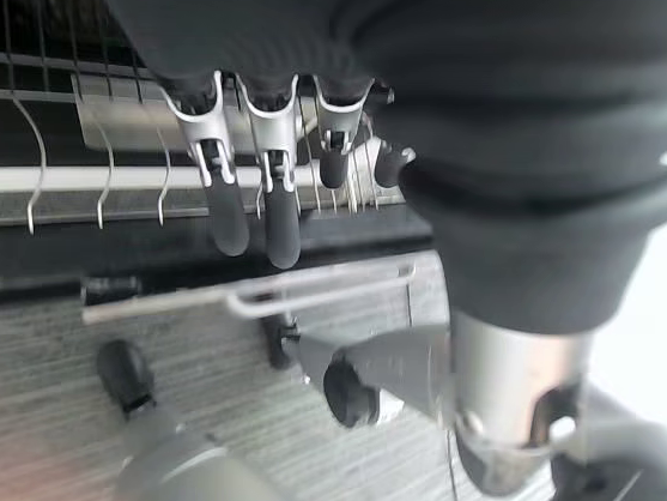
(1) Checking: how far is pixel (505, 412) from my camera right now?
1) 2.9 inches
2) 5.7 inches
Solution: 1
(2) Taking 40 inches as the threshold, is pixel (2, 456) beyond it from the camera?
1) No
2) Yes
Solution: 1
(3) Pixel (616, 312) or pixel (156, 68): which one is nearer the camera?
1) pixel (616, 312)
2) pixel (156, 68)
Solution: 1
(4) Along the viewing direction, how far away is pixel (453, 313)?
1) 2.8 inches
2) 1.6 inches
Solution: 1
